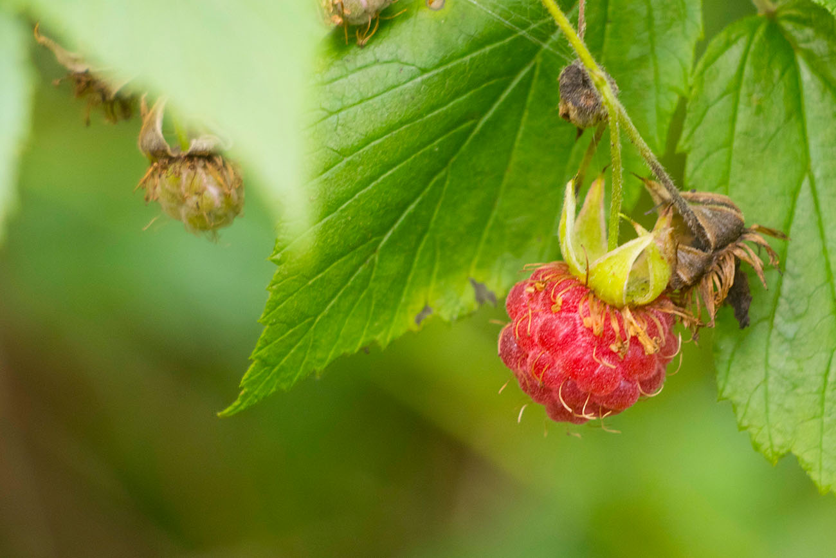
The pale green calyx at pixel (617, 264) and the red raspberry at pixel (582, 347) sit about 0.8cm from each other.
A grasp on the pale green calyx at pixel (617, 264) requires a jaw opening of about 1.2cm.
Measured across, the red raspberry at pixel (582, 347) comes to 1.5cm.
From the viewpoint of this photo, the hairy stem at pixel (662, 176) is 10.0cm away.
